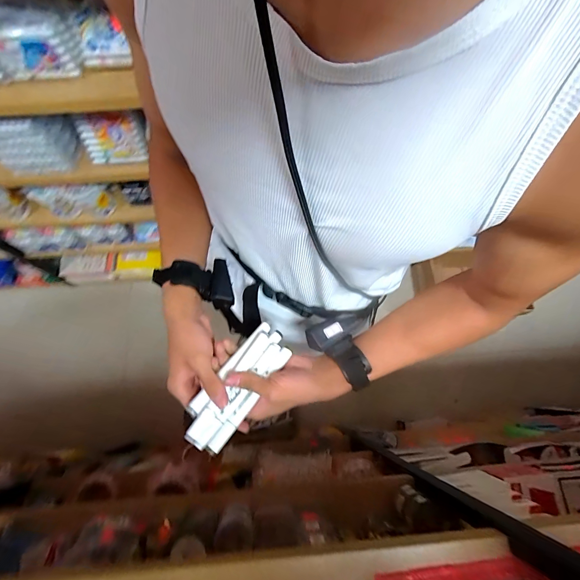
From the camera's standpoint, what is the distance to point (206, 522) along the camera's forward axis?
1.626 ft

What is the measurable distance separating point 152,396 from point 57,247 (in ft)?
2.806

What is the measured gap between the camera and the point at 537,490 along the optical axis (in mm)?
531

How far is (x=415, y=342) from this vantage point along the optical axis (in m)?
0.379

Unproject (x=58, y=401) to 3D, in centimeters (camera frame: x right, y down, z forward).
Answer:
(-107.3, 51.9, 140.9)

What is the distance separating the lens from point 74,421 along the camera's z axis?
4.521 feet

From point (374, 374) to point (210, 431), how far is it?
0.210m

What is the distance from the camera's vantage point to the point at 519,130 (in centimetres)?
16.8

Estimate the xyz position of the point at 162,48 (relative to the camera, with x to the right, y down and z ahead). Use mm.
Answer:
(-94, -176, 228)

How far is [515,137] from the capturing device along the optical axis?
17.0 centimetres

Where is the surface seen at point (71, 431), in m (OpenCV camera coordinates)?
(-0.973, 0.629, 1.348)

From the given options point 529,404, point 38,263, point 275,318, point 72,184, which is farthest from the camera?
point 529,404

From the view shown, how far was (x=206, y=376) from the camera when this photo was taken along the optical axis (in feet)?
1.144

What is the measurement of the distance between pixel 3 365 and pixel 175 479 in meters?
1.292

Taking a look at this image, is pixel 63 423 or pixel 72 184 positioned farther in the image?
pixel 63 423

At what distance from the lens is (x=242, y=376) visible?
14.53 inches

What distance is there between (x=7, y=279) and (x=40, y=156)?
0.924 m

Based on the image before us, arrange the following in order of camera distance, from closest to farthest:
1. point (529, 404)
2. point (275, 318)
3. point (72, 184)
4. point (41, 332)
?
point (275, 318), point (72, 184), point (41, 332), point (529, 404)

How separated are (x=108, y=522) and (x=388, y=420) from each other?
44.78 inches

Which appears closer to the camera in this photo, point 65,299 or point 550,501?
point 550,501

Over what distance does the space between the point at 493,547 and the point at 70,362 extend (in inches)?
68.45

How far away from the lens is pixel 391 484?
590 mm

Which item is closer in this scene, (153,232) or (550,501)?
(550,501)
